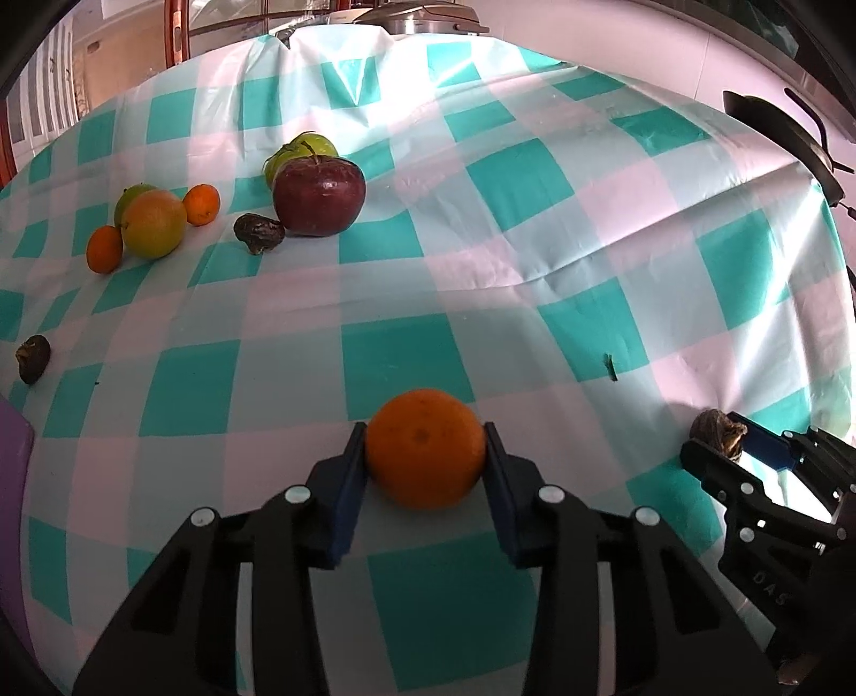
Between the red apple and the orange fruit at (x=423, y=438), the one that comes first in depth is the orange fruit.
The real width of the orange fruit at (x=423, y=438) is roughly 3.9 cm.
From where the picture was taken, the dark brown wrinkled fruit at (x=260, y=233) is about 19.2 cm away.
